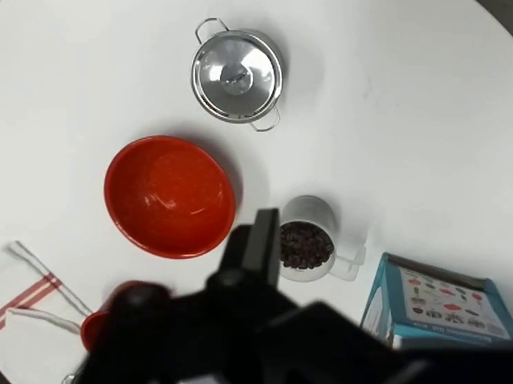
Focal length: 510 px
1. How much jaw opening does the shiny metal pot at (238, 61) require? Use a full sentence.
Width-wise, the shiny metal pot at (238, 61) comes in at 9.8cm.
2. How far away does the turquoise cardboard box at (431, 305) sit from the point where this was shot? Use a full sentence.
The camera sees the turquoise cardboard box at (431, 305) at a depth of 57.9cm.
